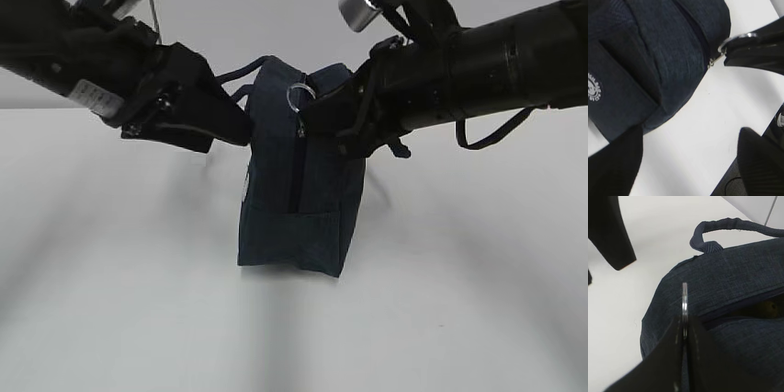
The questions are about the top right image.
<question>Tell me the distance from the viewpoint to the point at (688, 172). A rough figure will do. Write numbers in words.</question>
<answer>Thirty-five centimetres.</answer>
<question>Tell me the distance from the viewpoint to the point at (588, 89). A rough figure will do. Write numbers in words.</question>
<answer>Twenty centimetres.</answer>
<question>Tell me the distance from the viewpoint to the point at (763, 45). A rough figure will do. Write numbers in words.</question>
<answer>Fourteen centimetres.</answer>
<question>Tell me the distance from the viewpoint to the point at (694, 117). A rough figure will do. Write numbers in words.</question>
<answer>Thirty-eight centimetres.</answer>
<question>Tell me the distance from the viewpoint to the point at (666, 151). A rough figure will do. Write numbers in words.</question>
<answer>Thirty-four centimetres.</answer>
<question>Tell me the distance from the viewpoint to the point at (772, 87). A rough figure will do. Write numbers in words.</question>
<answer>Fifty-two centimetres.</answer>
